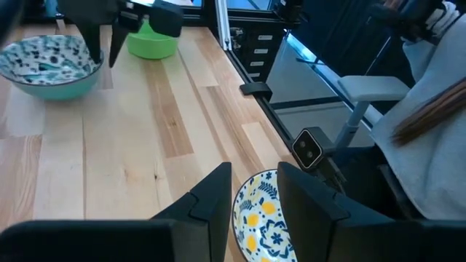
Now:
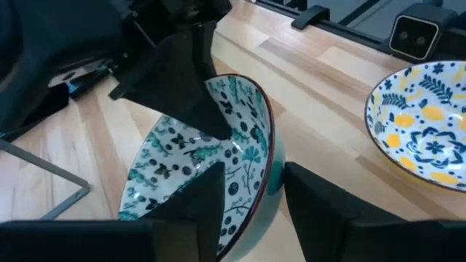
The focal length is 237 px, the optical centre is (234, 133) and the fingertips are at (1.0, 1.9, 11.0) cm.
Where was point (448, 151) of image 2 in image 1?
[283, 245]
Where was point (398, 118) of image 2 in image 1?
[265, 204]
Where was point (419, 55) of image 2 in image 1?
[305, 164]
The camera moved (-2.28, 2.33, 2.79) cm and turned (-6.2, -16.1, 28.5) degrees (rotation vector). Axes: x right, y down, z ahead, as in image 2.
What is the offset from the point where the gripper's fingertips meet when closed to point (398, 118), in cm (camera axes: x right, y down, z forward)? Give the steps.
Same point in image 1: (265, 204)
Lens distortion: small
Corrected for the turn = (265, 204) rotated by (6.2, 16.1, -28.5) degrees = (360, 141)
Parallax in x = 360 − 398 = -38 px
Pixels from centre = 360 − 234 = 126 px
Depth = (focal length × move right − pixels from centre × move ahead) ÷ parallax = (237 × (-2.28) − 126 × 2.79) ÷ (-38) = (-540.36 − 351.54) ÷ (-38) = -891.9 ÷ (-38) = 23.5 cm
Right of the camera ≈ 16.5 cm
Down from the camera ≈ -1.5 cm
Offset = (right, down, depth) − fingertips = (16.5, -1.5, 23.5) − (1.0, 1.9, 11.0) = (15.5, -3.4, 12.5) cm
If I closed now, would that point be between the fingertips? no
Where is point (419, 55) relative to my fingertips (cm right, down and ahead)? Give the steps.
Same point in image 1: (305, 164)
Lens distortion: small, but the shift is too small to rely on once the turn is undone
Estimated depth ≈ 25.9 cm
Right of the camera ≈ 20.6 cm
Down from the camera ≈ -8.6 cm
Offset = (right, down, depth) − fingertips = (20.6, -8.6, 25.9) − (1.0, 1.9, 11.0) = (19.6, -10.5, 14.9) cm
If I closed now, would that point be between the fingertips? no
